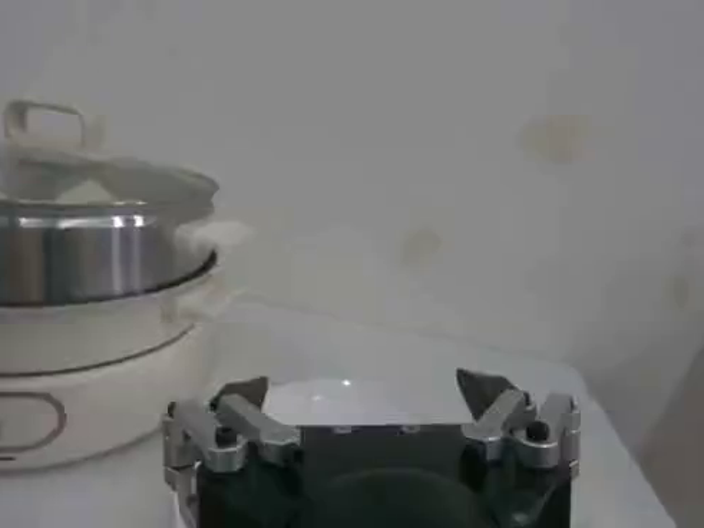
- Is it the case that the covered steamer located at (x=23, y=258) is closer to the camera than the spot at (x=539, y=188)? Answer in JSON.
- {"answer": true}
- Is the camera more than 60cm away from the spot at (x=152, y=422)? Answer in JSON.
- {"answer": false}
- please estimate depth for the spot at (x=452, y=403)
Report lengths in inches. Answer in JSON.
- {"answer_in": 21.6}
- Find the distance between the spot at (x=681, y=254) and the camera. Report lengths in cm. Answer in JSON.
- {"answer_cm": 65.1}
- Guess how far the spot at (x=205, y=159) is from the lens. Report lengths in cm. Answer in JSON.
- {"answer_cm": 73.3}
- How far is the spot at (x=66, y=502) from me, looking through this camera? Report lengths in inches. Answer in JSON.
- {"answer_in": 13.5}
